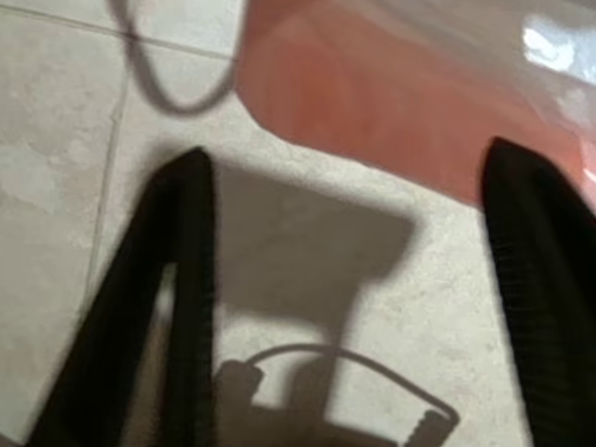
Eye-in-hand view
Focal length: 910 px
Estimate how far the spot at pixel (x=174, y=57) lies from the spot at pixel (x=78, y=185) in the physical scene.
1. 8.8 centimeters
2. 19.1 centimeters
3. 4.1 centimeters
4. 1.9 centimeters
1. 8.8 centimeters
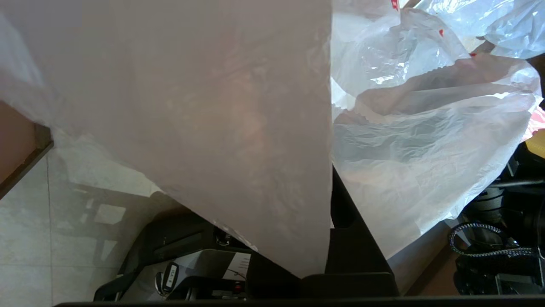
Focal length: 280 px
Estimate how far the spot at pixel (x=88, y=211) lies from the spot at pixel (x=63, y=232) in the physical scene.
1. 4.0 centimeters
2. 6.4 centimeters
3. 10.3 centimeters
3. 10.3 centimeters
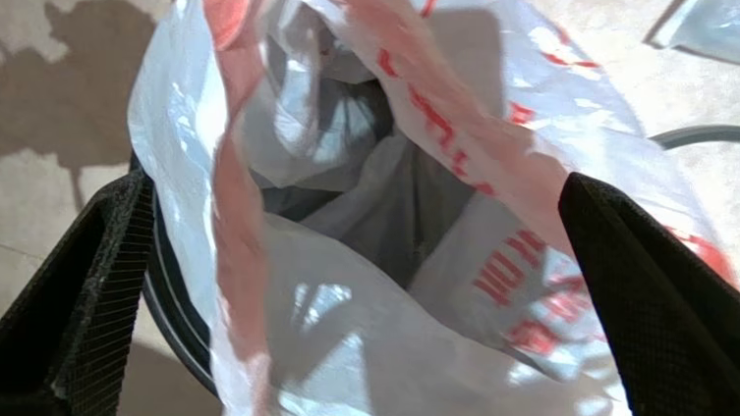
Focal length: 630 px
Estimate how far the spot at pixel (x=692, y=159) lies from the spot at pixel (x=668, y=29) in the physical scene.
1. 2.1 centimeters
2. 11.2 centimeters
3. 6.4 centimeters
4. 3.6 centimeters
2. 11.2 centimeters
